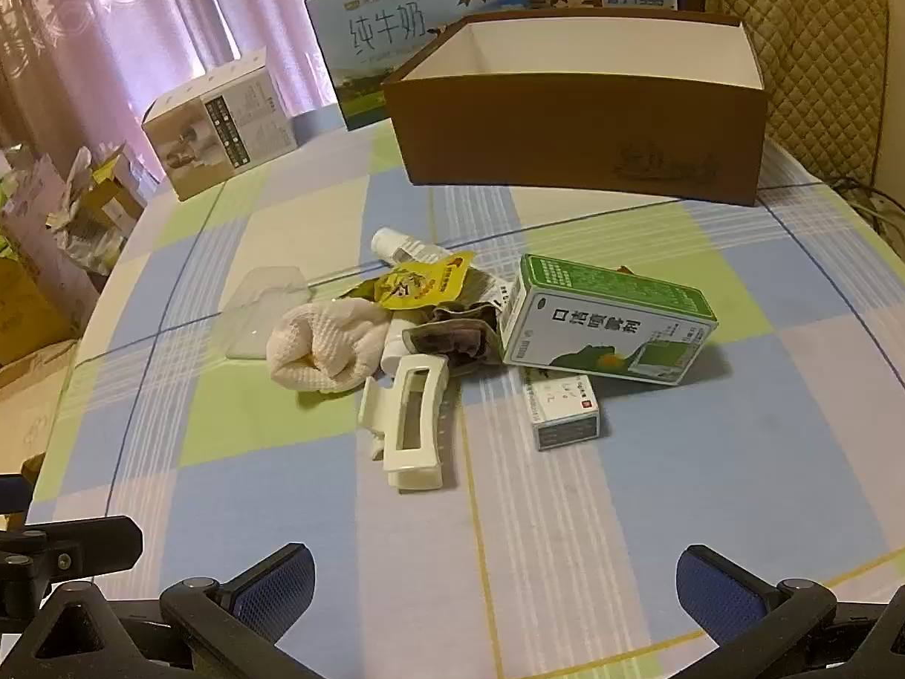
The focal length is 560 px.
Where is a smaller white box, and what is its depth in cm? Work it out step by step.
Pixel: (563, 412)
Opposite edges: (557, 373), (570, 444)
Span in the image = sqrt((570 - 557)^2 + (444 - 373)^2) = 72 px
Physical span ≈ 4.1 cm
Depth = focal length * physical span / span in the image = 560 * 4.1 / 72 = 31.9 cm
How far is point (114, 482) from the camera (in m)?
0.371
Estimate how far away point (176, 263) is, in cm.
53.8
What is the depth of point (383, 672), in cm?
26.3
